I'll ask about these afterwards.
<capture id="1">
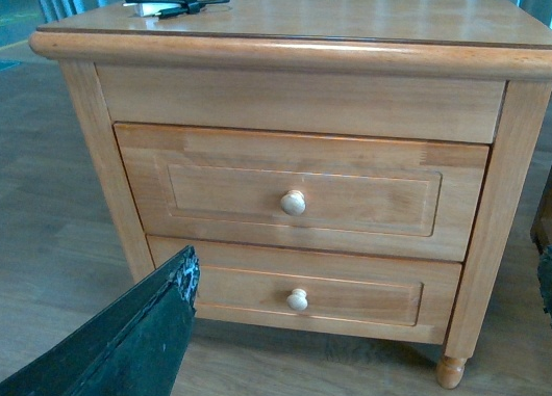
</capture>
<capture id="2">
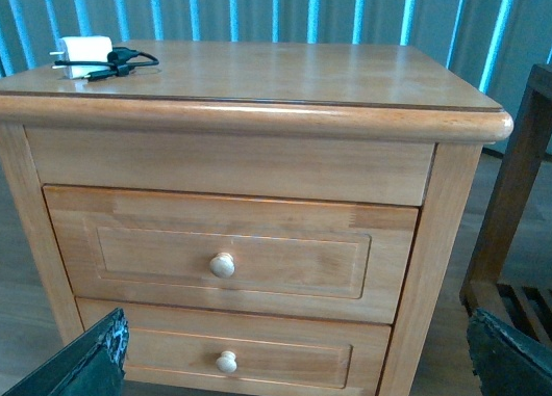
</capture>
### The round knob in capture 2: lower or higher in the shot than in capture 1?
Lower.

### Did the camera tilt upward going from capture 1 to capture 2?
Yes.

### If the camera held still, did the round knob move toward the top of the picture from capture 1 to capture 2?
No.

